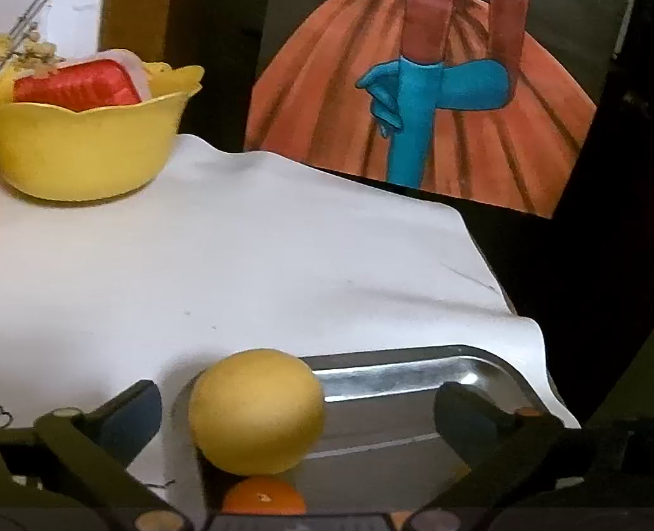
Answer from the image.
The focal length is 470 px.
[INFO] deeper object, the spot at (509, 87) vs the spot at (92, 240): The spot at (509, 87).
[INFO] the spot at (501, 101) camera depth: 28.9 in.
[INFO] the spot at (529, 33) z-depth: 26.3 in.
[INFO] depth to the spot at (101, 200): 14.9 in.
